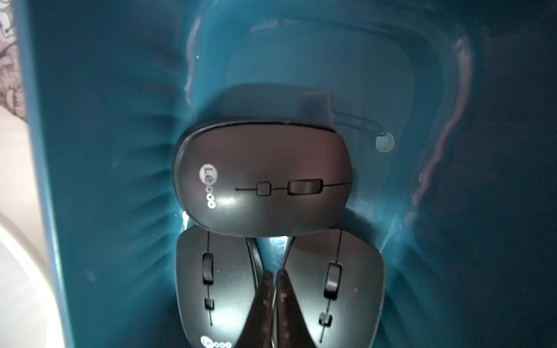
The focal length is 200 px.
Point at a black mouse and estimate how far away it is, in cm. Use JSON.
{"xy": [262, 178], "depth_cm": 8.9}
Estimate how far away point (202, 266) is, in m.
0.115
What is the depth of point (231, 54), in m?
0.106
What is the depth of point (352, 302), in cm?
10.2
